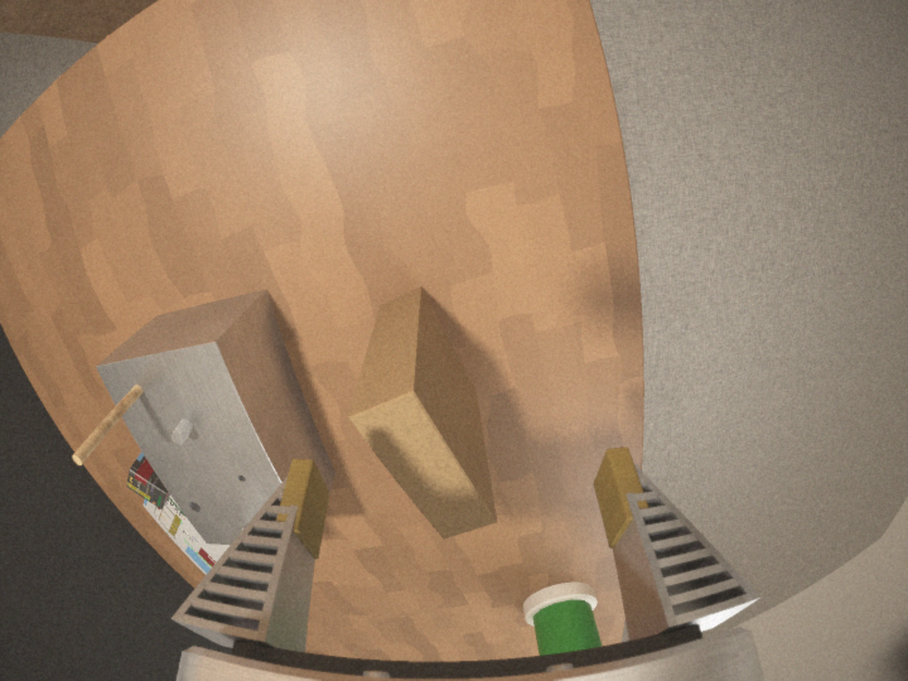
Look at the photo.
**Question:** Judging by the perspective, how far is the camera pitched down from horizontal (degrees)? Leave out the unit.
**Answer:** 63

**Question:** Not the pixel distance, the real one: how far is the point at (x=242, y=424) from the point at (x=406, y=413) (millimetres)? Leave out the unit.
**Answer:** 111

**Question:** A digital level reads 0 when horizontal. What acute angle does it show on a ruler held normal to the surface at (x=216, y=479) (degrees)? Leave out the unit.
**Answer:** 90

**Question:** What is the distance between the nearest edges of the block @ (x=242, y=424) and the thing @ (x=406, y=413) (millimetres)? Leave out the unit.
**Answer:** 71

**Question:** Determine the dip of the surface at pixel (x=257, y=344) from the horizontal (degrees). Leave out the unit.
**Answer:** 90

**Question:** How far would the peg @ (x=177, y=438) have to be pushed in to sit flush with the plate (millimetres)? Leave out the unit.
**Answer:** 13

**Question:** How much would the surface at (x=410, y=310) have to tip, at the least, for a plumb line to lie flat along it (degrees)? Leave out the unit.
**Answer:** 0

